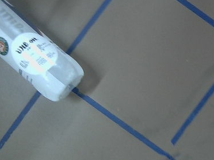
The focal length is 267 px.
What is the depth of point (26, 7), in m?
0.469
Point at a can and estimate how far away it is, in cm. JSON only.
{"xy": [19, 50], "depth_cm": 39.5}
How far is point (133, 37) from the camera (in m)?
0.466
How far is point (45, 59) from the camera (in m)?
0.397
